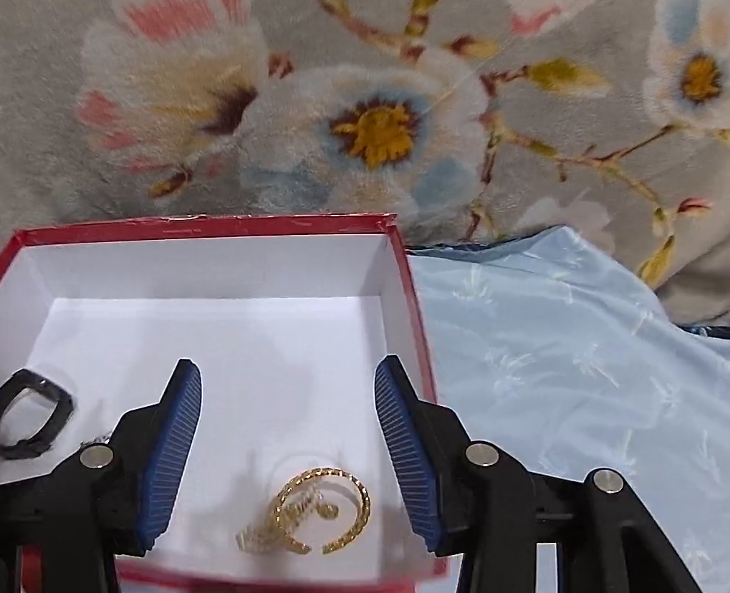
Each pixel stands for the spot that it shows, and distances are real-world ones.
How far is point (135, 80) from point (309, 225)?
0.18m

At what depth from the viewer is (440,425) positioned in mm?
94

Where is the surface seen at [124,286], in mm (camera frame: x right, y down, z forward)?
(-211, -7, 351)

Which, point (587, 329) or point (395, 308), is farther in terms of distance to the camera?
point (587, 329)

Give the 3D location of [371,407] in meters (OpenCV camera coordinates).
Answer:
(0.006, 0.082, 0.320)

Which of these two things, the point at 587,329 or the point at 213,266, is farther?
the point at 587,329

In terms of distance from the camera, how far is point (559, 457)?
0.31 m

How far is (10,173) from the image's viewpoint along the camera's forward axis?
34.2 cm

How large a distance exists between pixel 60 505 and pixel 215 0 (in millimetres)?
308

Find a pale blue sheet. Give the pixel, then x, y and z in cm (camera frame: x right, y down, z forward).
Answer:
(586, 375), at (19.8, 7.2, 35.5)

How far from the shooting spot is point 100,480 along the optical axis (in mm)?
65

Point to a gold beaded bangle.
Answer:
(348, 510)

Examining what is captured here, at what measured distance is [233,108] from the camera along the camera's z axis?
0.32 metres

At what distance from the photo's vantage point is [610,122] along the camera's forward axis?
0.32 meters

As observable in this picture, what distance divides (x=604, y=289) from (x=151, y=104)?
44.8cm

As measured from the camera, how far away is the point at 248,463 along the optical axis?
28.2 cm

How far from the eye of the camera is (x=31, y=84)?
0.879ft

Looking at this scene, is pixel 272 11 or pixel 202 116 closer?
pixel 272 11

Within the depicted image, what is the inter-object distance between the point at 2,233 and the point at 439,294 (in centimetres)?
50.3
